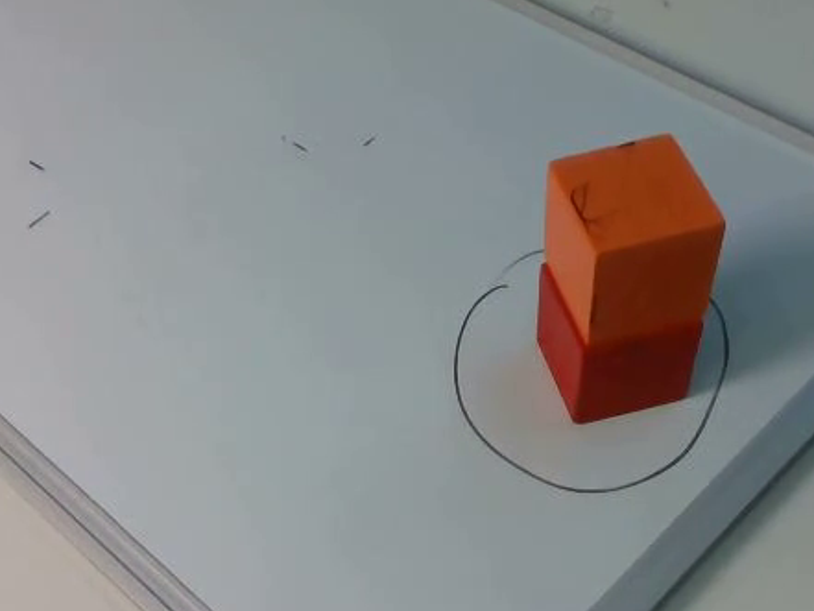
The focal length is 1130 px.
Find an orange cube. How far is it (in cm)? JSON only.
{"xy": [632, 233], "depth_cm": 40.1}
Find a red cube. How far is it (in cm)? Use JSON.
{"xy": [626, 362], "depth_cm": 45.4}
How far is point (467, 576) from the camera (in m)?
0.439
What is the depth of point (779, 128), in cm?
58.9
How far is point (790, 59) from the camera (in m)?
0.634
